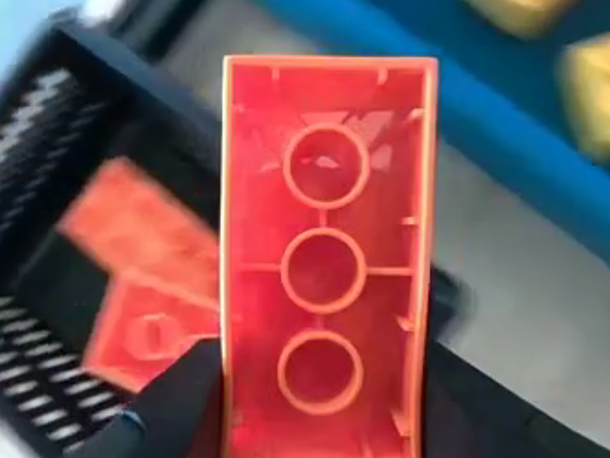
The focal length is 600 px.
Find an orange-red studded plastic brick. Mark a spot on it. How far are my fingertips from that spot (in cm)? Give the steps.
Where the fingertips would meet: pixel (313, 371), depth: about 11.0 cm
Orange-red studded plastic brick: pixel (329, 114), depth: about 9.1 cm
Ahead = object depth - fingertip depth = 9.1 - 11.0 = -1.9 cm
Right of the fingertips: about 0.1 cm
Down from the fingertips: about -4.2 cm
Straight-line distance = sqrt(ahead^2 + right^2 + down^2) = sqrt((-1.9)^2 + 0.1^2 + (-4.2)^2) = 4.6 cm
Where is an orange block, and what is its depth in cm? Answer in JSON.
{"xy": [140, 234], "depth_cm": 20.7}
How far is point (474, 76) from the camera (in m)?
0.207
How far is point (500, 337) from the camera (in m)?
0.197
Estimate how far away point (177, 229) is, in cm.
20.4
